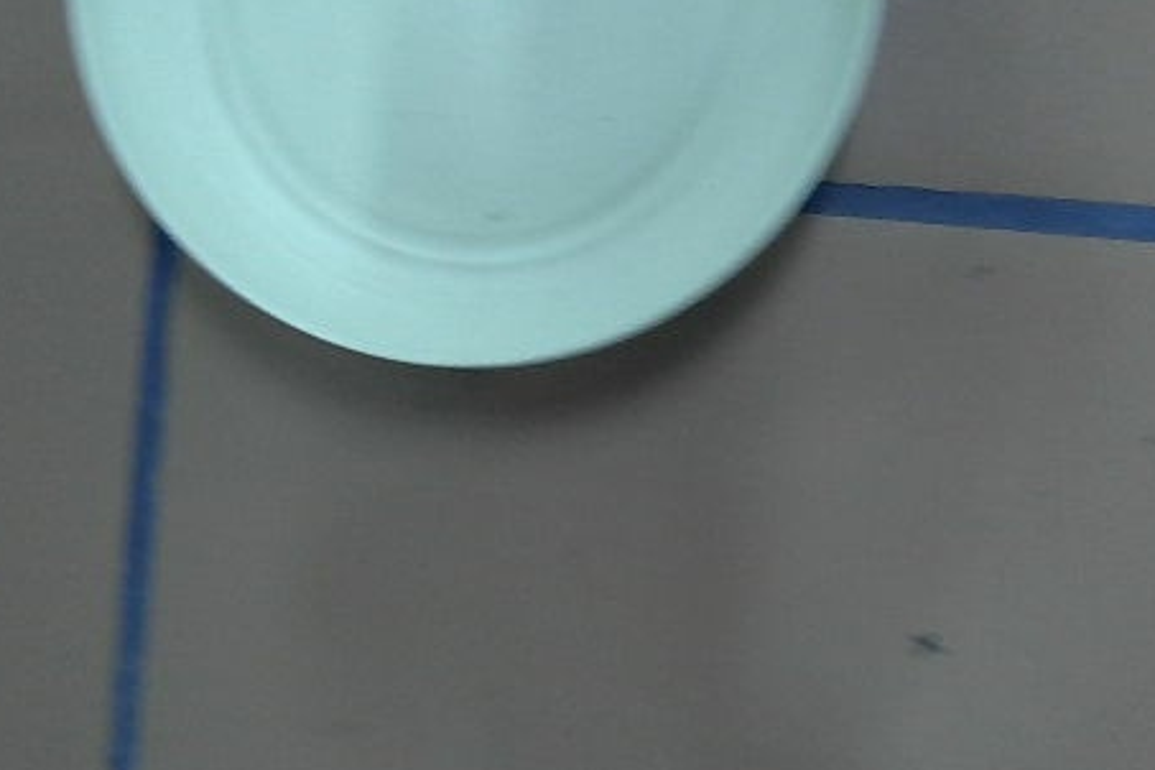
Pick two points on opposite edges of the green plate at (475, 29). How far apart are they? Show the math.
Real size ≈ 22.5 cm
Opposite edges: (75, 57), (873, 57)
Apparent size = 873 - 75 = 798 px
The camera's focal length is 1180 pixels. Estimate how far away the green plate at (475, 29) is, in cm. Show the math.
Depth = focal length · real size / apparent size = 1180 · 22.5 / 798 = 33.3 cm
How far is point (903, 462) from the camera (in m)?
0.342
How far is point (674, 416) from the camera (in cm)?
34.9
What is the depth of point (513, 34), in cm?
34.8
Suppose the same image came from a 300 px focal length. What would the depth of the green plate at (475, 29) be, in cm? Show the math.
Depth = focal length · real size / apparent size = 300 · 22.5 / 798 = 8.5 cm
